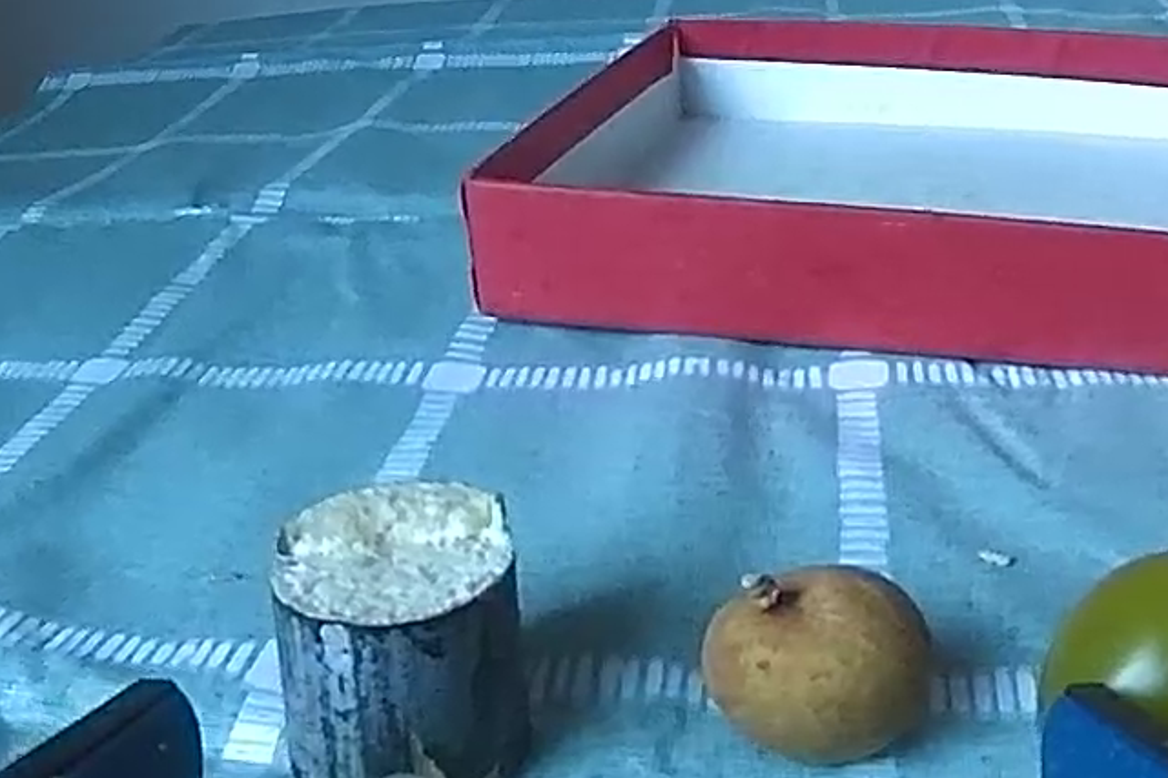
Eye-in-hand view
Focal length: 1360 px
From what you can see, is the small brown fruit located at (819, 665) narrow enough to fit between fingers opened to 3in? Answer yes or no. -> yes
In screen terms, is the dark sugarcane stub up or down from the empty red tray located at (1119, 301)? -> down
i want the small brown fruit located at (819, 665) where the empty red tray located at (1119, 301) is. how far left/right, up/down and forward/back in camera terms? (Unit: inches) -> 3.1 right, 2.0 up and 3.9 forward
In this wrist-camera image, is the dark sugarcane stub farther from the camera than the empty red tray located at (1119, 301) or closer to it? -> closer
